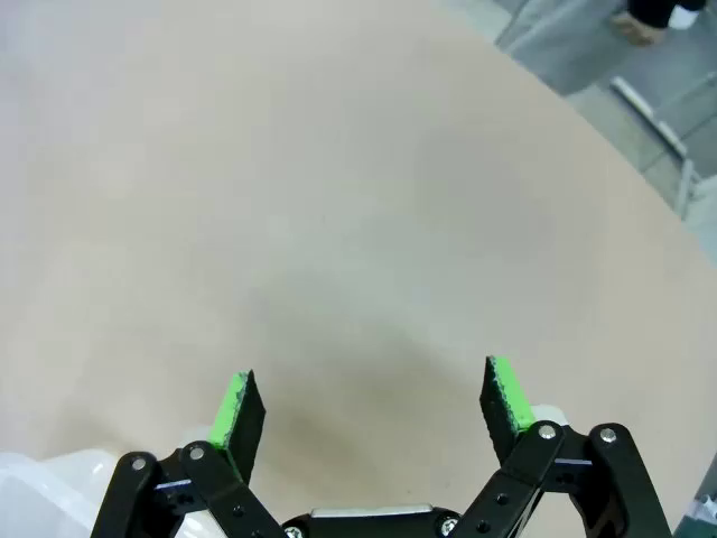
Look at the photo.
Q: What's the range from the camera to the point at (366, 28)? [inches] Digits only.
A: 10.6
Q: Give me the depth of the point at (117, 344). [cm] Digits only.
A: 22.4
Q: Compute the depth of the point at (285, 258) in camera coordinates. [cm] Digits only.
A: 24.4
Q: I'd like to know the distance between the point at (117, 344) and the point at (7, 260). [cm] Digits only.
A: 11.7
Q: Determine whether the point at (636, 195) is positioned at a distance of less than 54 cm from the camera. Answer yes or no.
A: yes
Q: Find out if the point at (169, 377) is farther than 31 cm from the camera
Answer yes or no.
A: no
